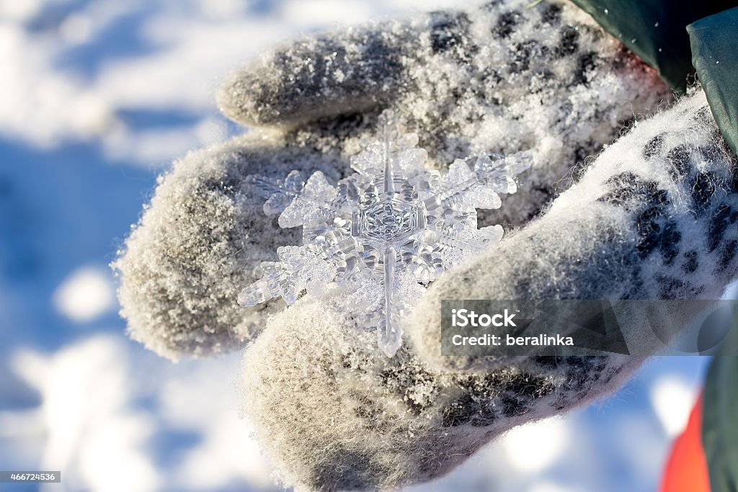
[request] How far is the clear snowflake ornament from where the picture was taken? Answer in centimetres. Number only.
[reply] 27
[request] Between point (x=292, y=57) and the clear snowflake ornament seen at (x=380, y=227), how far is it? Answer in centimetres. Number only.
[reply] 9
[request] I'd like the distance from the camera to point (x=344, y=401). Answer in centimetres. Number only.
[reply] 23
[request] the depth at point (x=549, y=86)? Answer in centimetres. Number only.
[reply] 30
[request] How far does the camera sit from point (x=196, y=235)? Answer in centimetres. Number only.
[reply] 29
